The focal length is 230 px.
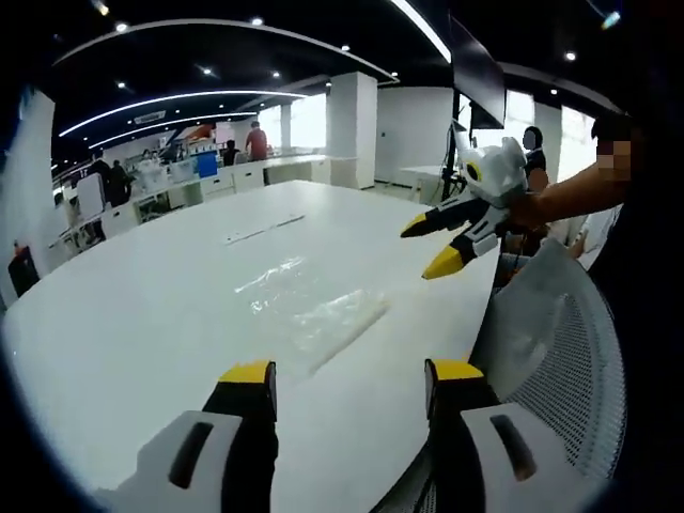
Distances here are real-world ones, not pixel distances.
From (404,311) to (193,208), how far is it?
1030mm

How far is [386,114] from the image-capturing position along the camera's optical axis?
4637mm

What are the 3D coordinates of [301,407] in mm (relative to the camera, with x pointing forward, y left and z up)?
(201, 49, -161)

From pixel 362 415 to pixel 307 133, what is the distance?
6.222m

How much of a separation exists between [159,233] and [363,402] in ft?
2.843

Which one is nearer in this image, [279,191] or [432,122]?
[279,191]

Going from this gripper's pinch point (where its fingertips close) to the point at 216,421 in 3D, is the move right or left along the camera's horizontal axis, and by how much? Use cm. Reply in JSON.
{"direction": "left", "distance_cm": 4.3}

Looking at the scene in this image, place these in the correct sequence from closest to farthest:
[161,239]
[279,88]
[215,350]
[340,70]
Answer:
[215,350]
[161,239]
[340,70]
[279,88]

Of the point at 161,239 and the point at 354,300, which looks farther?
the point at 161,239

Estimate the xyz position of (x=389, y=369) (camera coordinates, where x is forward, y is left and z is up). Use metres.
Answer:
(0.250, -0.051, -0.136)

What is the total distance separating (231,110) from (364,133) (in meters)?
4.023

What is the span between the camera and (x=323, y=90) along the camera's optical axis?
4643 millimetres

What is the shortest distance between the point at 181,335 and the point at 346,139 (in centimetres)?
485.8

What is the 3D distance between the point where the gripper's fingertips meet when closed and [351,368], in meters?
0.154

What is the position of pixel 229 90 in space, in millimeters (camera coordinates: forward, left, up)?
(3816, 2893, 4087)

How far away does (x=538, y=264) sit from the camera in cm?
27.3

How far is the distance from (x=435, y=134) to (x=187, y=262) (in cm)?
513.2

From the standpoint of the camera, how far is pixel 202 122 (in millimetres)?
4349

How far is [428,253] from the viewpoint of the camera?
0.526 meters

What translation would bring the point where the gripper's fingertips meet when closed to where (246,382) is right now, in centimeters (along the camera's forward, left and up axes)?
(-4.2, 4.2, -0.5)

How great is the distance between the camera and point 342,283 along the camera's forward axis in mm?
410

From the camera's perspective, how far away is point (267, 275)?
0.428 meters

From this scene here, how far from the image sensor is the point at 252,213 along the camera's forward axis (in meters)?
0.778

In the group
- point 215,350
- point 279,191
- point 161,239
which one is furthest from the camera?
point 279,191

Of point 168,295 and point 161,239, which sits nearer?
point 168,295

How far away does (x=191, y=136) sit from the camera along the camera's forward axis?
4.159 m

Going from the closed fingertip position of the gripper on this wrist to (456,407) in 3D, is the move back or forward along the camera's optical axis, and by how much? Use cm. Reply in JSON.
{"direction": "back", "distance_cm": 6.5}
